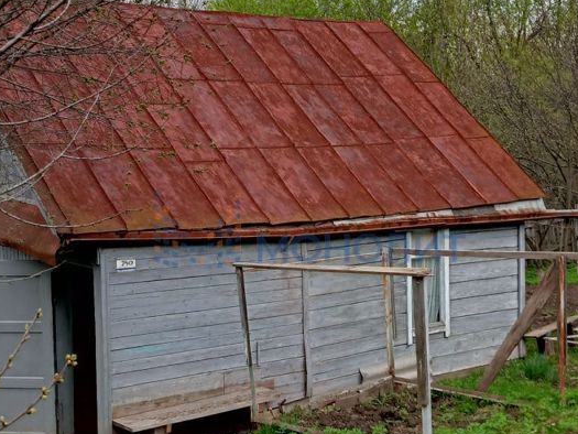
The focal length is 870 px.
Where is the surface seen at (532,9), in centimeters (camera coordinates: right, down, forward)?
(721, -615, 2569)

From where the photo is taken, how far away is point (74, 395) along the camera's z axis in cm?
977

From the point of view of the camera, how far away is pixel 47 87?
986 centimetres

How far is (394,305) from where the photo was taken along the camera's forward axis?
36.0 feet

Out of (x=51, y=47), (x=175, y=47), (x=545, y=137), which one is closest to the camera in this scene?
(x=51, y=47)

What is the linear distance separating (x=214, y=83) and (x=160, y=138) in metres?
1.67

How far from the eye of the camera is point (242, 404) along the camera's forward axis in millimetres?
9055

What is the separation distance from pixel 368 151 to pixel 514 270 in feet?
8.83

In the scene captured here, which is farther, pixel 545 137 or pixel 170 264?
pixel 545 137

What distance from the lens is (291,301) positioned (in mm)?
9943

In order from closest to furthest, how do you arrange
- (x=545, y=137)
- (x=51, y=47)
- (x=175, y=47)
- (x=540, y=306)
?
(x=51, y=47) → (x=540, y=306) → (x=175, y=47) → (x=545, y=137)

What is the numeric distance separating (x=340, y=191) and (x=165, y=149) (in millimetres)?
2243

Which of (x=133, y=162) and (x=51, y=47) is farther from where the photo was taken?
(x=133, y=162)

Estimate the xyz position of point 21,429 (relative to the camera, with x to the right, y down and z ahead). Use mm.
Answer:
(-2869, 2275, 9310)

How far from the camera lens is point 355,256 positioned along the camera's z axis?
10524 millimetres

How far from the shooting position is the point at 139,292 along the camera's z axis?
8.87 meters

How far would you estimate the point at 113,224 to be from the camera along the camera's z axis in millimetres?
8648

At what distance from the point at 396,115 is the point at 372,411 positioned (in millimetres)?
4705

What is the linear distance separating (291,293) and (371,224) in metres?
1.29

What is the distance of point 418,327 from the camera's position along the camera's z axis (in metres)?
7.55

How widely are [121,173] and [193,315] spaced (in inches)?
67.6

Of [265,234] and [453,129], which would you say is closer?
[265,234]

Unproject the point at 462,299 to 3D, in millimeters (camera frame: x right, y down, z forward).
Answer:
(2321, 1095, 11494)
